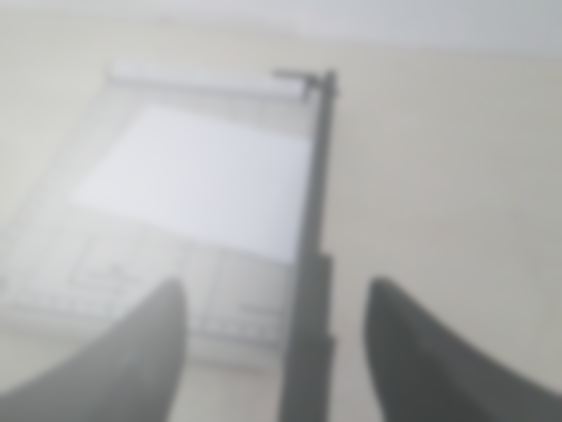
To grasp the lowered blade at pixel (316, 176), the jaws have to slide right.
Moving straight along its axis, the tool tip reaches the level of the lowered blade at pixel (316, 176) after 162 millimetres.
